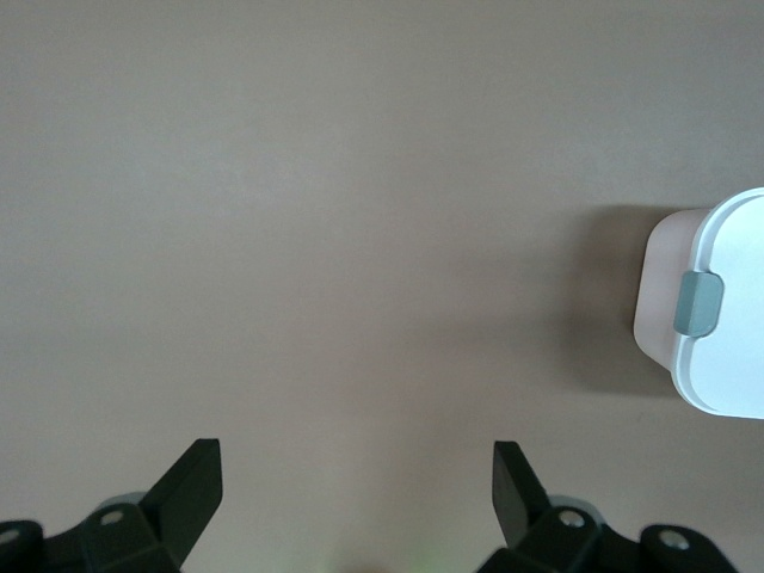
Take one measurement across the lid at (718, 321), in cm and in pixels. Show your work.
Physical span ≈ 21.5 cm
Endpoints: (718, 207), (718, 413)
Apparent span = 413 - 207 = 206 px
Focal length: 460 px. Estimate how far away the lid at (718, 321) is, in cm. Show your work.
Depth = focal length × physical span / apparent span = 460 × 21.5 / 206 = 48.0 cm
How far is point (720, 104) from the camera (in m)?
0.574
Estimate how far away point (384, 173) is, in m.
0.589
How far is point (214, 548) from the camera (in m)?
0.681
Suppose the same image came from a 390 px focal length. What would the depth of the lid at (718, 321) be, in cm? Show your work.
Depth = focal length × physical span / apparent span = 390 × 21.5 / 206 = 40.7 cm
